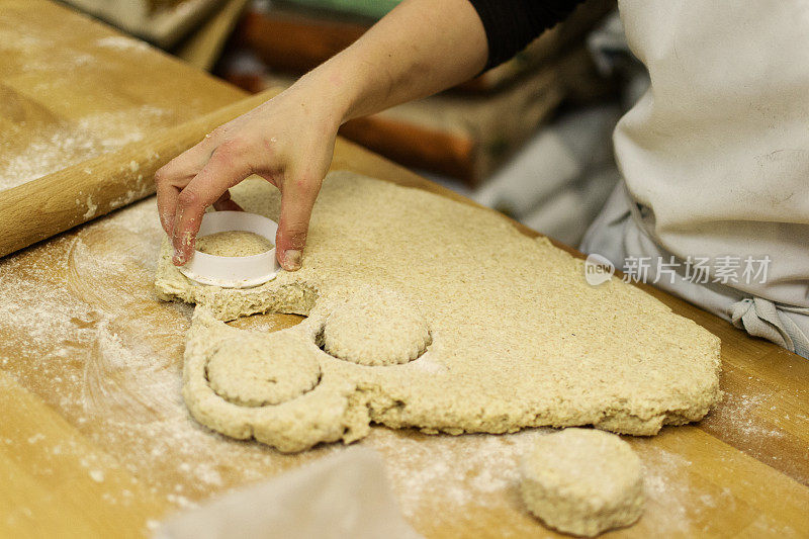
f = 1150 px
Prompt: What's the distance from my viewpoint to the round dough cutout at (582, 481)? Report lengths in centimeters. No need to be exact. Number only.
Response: 63

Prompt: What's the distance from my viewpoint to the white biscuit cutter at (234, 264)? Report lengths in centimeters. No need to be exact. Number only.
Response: 76

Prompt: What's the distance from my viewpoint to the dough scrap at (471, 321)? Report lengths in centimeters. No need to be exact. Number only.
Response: 74

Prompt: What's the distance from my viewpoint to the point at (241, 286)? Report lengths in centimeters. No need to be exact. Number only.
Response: 76

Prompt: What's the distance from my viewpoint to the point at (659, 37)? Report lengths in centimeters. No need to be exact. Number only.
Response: 78

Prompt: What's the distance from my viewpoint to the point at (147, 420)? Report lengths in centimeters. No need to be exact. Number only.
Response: 67

